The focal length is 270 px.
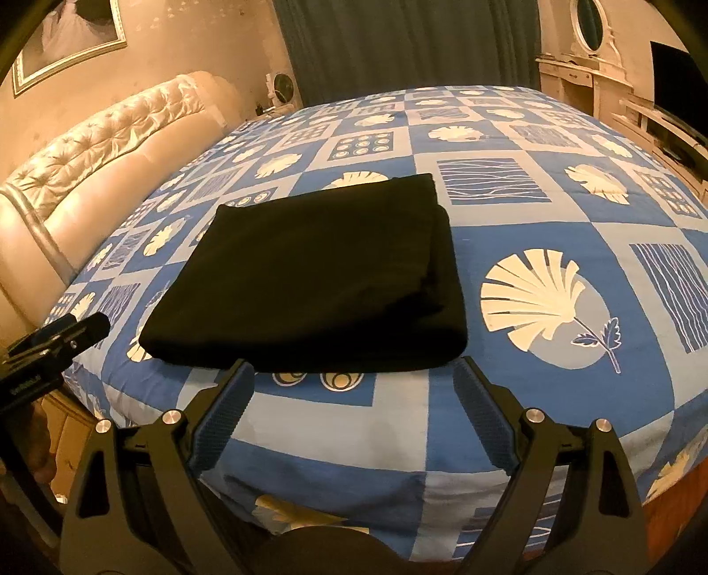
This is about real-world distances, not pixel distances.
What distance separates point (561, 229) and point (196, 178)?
42.51 inches

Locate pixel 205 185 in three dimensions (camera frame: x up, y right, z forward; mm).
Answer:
(312, -468, 718)

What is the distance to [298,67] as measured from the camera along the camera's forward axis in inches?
85.86

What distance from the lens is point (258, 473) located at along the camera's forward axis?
0.156 meters

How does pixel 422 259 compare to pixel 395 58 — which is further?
pixel 395 58

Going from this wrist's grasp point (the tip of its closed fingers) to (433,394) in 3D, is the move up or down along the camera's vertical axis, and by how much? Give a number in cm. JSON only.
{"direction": "down", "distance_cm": 3.8}

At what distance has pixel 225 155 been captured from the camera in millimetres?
988

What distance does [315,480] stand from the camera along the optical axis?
0.146m

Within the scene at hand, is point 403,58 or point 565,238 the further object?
point 403,58

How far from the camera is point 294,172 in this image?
21.49 inches

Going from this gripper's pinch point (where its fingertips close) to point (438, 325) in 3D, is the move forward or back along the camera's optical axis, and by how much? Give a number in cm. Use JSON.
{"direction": "forward", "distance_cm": 3.9}

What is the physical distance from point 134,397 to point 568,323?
44.9cm

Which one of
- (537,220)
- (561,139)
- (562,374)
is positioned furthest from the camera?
(561,139)

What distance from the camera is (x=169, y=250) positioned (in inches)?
18.09

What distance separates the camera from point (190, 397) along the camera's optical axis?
20.7cm

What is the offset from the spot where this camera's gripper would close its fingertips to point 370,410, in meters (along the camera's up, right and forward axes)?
(-0.049, 0.009, 0.044)

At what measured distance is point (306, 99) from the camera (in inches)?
96.60

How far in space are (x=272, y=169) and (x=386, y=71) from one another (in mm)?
2486

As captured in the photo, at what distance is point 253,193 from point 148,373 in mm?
413

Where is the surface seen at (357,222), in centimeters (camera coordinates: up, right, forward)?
(5.5, 0.2, 23.3)

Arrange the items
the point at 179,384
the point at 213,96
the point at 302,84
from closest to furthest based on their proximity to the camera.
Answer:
the point at 179,384 → the point at 213,96 → the point at 302,84

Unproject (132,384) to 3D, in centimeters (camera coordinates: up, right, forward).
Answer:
(-12.1, -27.3, 23.2)

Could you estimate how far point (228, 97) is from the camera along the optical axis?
136.9 cm

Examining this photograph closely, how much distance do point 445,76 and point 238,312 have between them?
9.964ft

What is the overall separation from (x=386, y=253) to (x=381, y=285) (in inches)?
1.39

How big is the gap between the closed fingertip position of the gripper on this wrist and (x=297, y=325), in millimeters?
67

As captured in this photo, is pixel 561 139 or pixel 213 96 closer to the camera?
pixel 561 139
